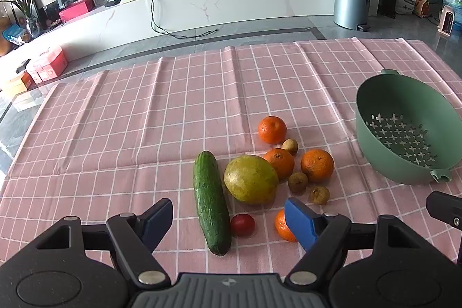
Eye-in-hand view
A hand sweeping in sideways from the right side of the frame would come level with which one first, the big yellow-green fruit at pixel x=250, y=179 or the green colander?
the green colander

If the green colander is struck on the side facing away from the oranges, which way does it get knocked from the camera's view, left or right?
left

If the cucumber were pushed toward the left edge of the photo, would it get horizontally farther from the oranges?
yes

